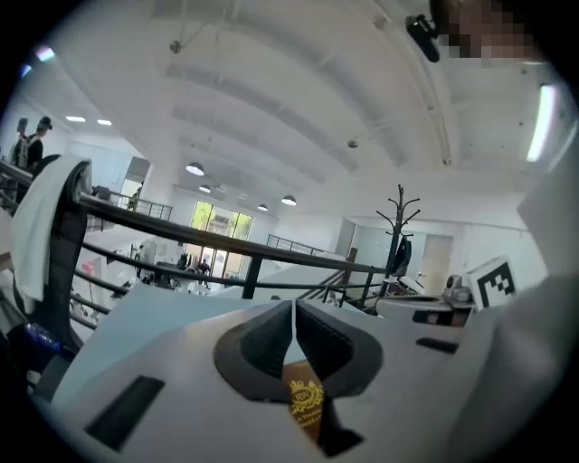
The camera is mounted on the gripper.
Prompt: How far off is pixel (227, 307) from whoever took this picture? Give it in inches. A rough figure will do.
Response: 20

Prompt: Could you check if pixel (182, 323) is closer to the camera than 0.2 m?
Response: no

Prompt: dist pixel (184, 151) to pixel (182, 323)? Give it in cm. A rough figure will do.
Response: 655

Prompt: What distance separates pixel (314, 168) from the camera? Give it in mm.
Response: 4259

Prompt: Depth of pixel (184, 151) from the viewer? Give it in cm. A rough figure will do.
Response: 415

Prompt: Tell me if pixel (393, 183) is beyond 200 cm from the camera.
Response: yes

